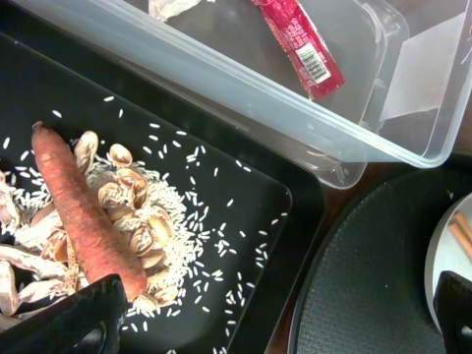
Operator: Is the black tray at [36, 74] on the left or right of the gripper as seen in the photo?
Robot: left
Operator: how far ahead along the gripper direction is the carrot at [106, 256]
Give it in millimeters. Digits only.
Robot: 78
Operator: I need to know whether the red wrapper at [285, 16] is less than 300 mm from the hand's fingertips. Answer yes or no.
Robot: Yes
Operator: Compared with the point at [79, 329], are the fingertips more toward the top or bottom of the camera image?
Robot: Top
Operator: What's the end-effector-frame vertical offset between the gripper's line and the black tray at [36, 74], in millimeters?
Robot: up 42
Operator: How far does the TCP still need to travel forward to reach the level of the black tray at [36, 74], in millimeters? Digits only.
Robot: 148
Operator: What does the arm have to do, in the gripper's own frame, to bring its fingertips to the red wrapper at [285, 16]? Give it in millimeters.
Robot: right 2, up 77, forward 222
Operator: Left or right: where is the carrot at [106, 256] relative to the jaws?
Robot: left
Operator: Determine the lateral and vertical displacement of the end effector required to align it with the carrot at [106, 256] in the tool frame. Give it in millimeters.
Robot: left 105, down 53
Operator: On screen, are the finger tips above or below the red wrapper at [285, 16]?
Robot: Below
